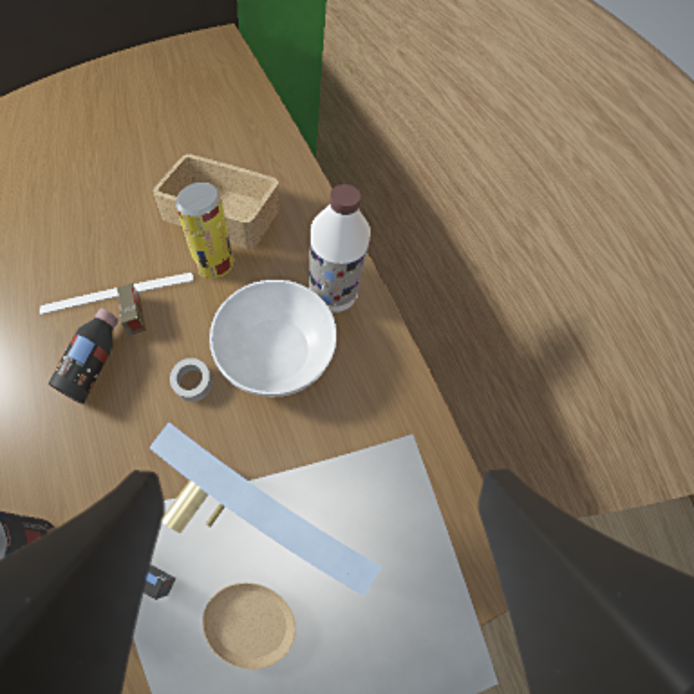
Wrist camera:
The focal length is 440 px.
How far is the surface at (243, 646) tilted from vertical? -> 89 deg
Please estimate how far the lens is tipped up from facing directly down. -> 25 deg
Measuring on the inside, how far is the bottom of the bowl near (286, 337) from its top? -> 4 cm
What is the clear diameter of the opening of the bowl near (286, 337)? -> 14 cm
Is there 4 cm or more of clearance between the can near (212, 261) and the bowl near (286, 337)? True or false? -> true
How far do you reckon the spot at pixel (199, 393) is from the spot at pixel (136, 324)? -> 13 cm
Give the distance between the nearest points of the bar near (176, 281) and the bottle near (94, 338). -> 4 cm
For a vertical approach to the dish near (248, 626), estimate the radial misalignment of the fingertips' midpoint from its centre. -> 12 cm
